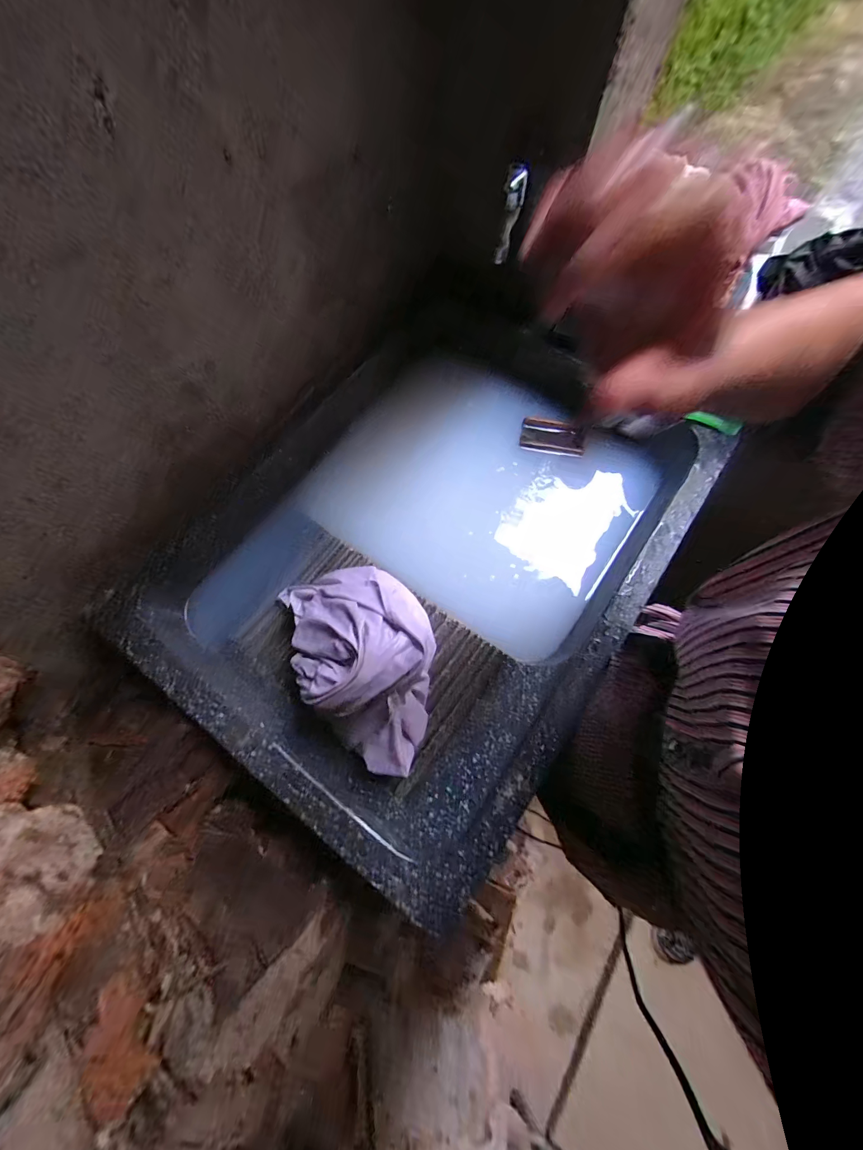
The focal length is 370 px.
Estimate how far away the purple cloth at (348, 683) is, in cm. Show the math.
Endpoints: (374, 566), (375, 775)
Real size ≈ 25.4 cm
Size in the image = √((375 − 374)² + (775 − 566)²) = 209 px
Depth = focal length × real size / size in the image = 370 × 25.4 / 209 = 45.0 cm
